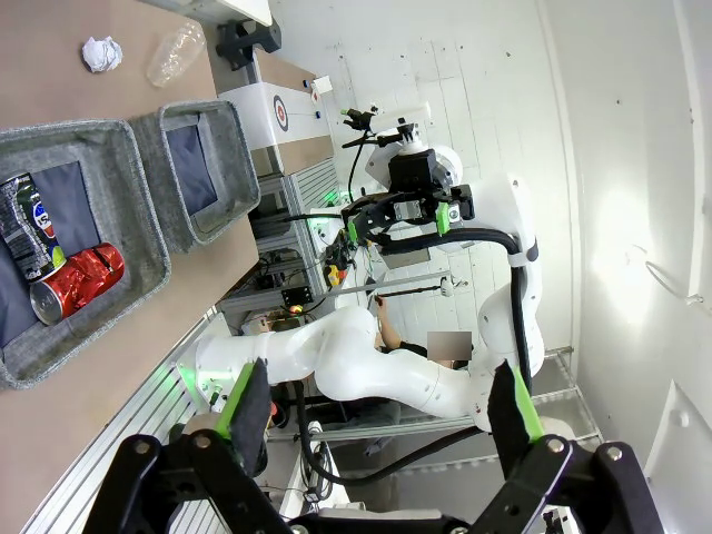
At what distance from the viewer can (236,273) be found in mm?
835

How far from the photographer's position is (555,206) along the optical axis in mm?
3199

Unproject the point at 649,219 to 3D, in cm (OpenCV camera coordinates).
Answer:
(180.9, -33.1, 205.7)

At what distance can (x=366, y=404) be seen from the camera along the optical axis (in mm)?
2798

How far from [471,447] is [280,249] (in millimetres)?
2143

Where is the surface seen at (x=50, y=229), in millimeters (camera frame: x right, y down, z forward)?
(-320, -45, 331)

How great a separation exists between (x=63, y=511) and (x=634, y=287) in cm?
307.9

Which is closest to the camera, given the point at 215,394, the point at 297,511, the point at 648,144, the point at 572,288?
the point at 215,394

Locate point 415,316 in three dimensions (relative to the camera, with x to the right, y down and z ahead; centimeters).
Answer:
(52.4, 40.9, 374.5)

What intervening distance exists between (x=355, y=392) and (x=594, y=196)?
2862 millimetres

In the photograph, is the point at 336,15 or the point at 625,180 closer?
the point at 625,180

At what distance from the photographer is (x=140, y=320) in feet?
1.707

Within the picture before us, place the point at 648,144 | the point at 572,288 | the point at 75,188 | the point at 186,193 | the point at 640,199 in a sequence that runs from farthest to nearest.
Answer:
the point at 572,288, the point at 640,199, the point at 648,144, the point at 186,193, the point at 75,188

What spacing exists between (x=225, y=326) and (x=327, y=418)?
6.332 ft

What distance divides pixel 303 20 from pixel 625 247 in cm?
315.1

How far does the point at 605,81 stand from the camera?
2167 millimetres

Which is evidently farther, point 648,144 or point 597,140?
point 597,140

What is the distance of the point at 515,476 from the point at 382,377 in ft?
2.225

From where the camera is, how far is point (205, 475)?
90mm

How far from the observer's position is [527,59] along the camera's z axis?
2832 millimetres

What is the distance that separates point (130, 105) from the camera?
53.4 centimetres

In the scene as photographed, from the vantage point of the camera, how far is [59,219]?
38.5cm

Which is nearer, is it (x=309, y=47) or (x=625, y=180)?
(x=625, y=180)
